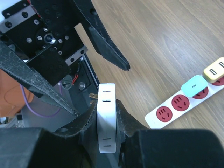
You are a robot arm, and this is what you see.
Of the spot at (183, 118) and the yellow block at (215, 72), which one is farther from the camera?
the spot at (183, 118)
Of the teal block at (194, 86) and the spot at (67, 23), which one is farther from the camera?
the teal block at (194, 86)
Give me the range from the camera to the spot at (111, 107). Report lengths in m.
0.122 meters
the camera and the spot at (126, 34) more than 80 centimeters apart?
no
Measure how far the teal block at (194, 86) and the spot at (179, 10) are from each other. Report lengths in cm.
22.4 centimeters
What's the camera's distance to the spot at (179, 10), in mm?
358 millimeters
